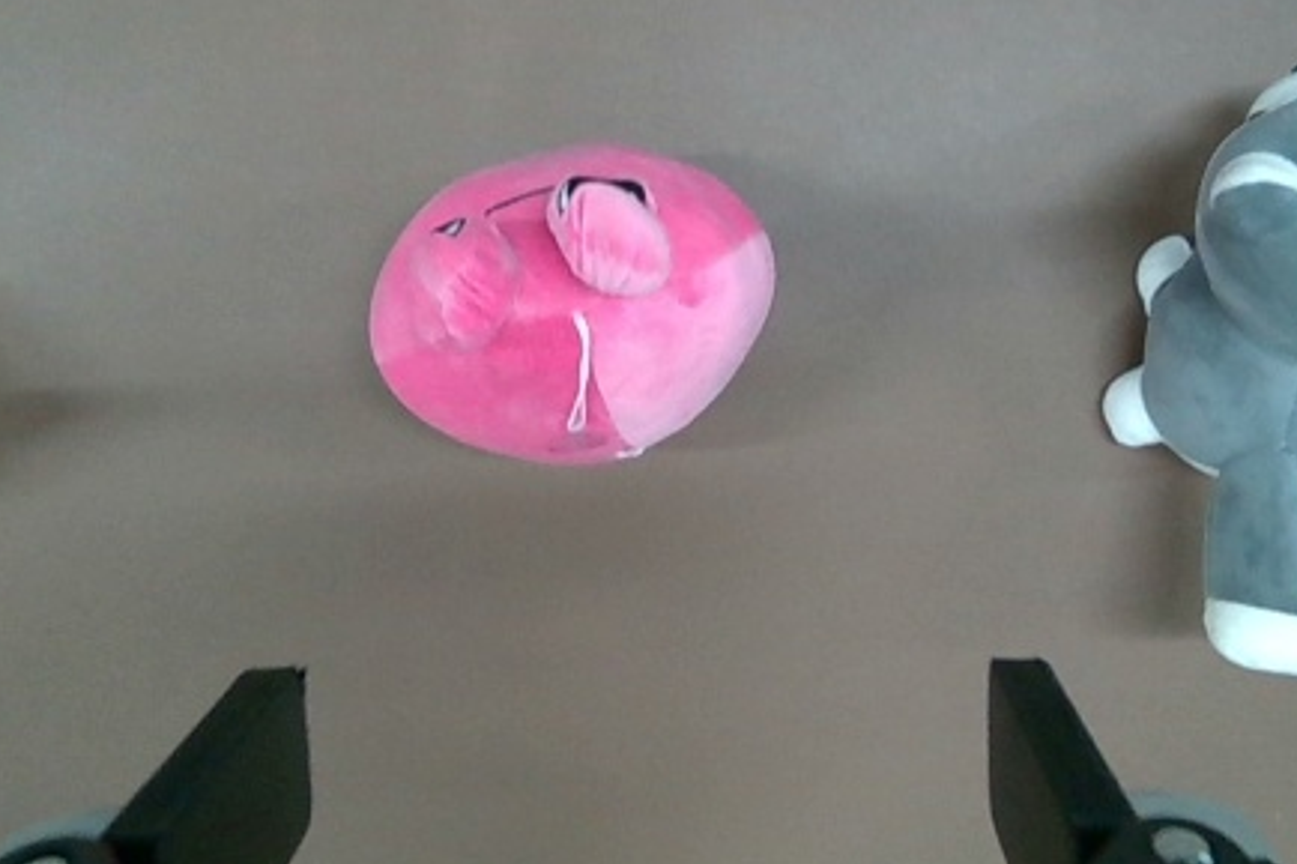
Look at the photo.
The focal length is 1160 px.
Operator: Exceeds 8 cm in width: the pink toy located at <575, 300>?
Robot: Yes.
Operator: depth from camera for the pink toy located at <575, 300>
Robot: 46.4 cm.
